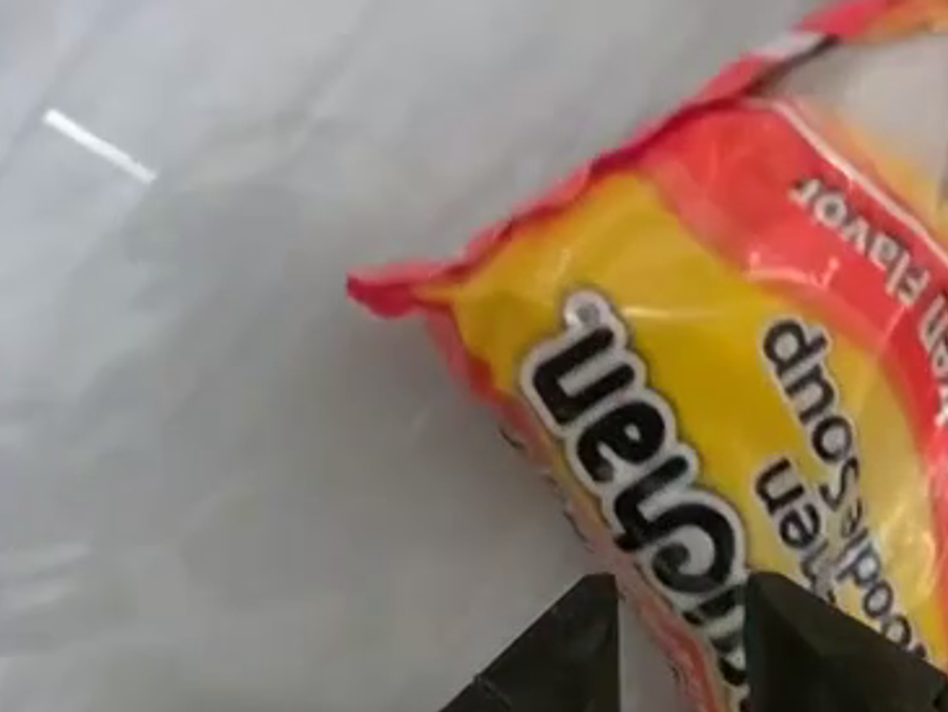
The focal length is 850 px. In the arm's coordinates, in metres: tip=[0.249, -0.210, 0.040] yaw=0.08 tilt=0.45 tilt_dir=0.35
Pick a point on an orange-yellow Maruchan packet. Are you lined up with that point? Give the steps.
Orange-yellow Maruchan packet: pixel (855, 435)
Spot straight below the gripper: (658, 599)
Offset right in the image ≈ 0.032 m
Offset up in the image ≈ 0.021 m
Image right, in the arm's axes = (cos(yaw), sin(yaw)) = (cos(0.08), sin(0.08)) = (0.997, 0.080)
Image up, in the arm's axes = (-sin(yaw), cos(yaw)) = (-0.080, 0.997)
Move = offset right · image right + offset up · image up = 0.032 · (0.997, 0.080) + 0.021 · (-0.080, 0.997) = (0.030, 0.023) m
New position = tip + move = (0.249, -0.210) + (0.030, 0.023) = (0.279, -0.187) m
Length of the move = √(0.030² + 0.023²) = 0.038 m
Lined up (within 0.02 m)? 0.038 ≥ 0.02, so no
